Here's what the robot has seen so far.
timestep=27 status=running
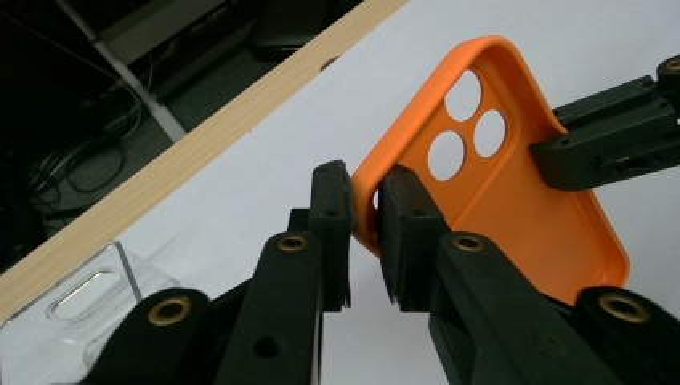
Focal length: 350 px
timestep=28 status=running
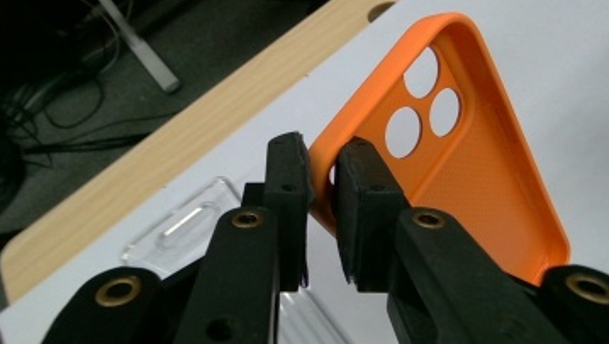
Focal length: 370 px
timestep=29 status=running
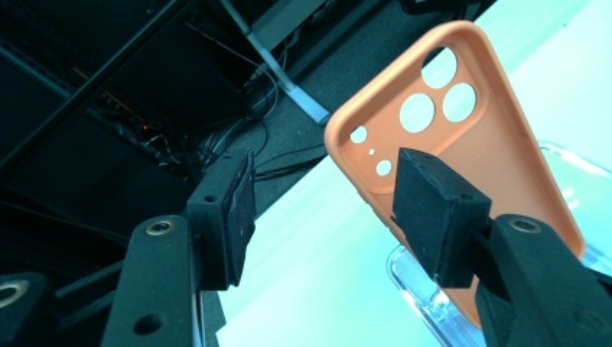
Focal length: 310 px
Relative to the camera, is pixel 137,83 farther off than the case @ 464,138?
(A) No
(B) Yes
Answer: B
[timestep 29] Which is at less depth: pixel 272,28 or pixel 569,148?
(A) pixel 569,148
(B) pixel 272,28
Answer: A
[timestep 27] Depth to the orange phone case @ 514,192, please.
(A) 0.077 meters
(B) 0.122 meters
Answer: B
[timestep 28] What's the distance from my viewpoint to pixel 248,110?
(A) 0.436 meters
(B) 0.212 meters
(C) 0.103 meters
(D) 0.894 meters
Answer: A
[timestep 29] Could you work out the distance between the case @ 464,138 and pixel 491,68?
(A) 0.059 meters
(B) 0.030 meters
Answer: B
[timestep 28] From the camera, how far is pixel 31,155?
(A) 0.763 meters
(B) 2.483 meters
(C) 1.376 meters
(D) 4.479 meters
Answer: C
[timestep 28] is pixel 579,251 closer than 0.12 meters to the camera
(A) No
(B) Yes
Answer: A
